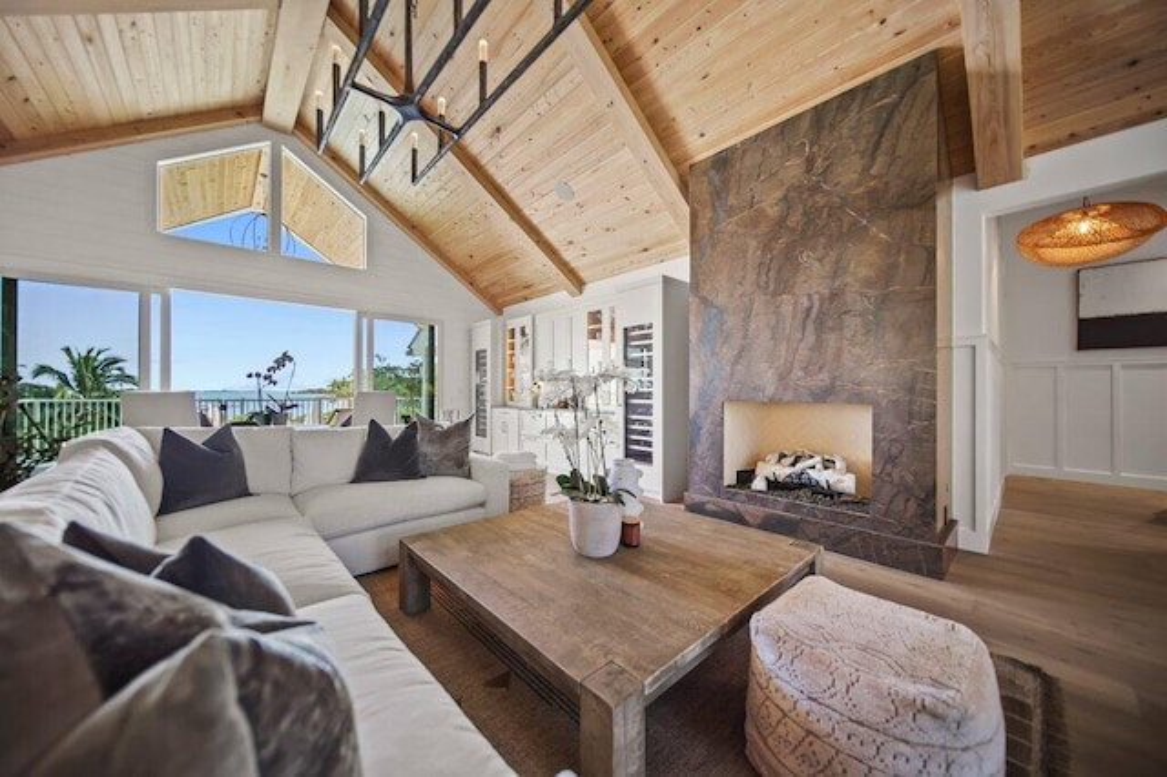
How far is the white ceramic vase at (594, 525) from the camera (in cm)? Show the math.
Opposite edges: (594, 501), (594, 559)
Actual size: about 22.4 cm
Apparent size = 559 - 501 = 58 px
Focal length: about 430 px
Distance from the camera = focal length * actual size / apparent size = 430 * 22.4 / 58 = 166.1 cm
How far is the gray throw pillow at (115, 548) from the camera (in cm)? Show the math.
Opposite edges: (63, 532), (160, 565)
Actual size: about 15.9 cm
Apparent size = sqrt((160 - 63)^2 + (565 - 532)^2) = 102 px
Distance from the camera = focal length * actual size / apparent size = 430 * 15.9 / 102 = 67.0 cm
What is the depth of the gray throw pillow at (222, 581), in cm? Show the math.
Opposite edges: (163, 560), (293, 613)
Actual size: about 21.5 cm
Apparent size = sqrt((293 - 163)^2 + (613 - 560)^2) = 140 px
Distance from the camera = focal length * actual size / apparent size = 430 * 21.5 / 140 = 66.0 cm
